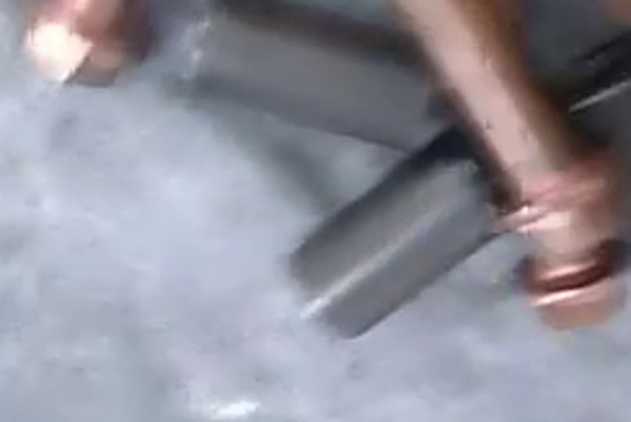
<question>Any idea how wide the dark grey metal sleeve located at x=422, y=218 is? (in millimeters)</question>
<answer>17</answer>
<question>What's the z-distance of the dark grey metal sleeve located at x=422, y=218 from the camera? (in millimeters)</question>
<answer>175</answer>
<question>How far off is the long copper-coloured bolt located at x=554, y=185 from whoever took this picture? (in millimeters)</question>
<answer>166</answer>
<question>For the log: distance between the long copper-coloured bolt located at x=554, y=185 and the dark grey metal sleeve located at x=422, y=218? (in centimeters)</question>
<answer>2.1</answer>
